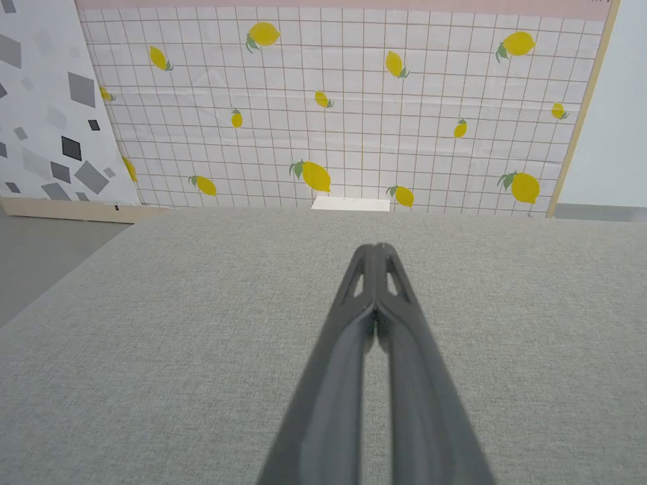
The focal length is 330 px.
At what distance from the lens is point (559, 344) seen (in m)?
0.22

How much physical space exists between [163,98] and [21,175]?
0.64 m

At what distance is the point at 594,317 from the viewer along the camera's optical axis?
0.787 feet

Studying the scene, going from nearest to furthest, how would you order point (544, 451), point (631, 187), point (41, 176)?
point (544, 451) < point (631, 187) < point (41, 176)

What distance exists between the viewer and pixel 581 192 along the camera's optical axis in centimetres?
99.7

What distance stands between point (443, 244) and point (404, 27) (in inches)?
24.09

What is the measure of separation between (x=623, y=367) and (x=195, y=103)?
3.247 ft

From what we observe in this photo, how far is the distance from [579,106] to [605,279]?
2.211ft

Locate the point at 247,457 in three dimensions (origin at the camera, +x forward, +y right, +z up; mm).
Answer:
(188, -41, -119)

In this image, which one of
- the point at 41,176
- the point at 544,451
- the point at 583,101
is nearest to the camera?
the point at 544,451

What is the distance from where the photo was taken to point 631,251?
1.043ft

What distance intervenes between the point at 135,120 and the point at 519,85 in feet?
3.34

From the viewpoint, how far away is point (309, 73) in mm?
796

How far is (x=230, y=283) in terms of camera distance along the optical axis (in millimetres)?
314

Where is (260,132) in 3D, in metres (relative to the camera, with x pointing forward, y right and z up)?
(0.902, -0.169, 0.302)

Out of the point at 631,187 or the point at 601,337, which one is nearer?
the point at 601,337

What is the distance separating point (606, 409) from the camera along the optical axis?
0.18 meters

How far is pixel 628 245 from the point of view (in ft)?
1.08

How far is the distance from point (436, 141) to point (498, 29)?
0.28m

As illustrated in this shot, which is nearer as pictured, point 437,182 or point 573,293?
point 573,293

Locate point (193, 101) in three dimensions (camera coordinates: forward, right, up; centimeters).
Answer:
(88.9, -34.2, 37.5)

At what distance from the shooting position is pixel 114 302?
0.31m

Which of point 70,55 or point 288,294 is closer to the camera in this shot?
point 288,294
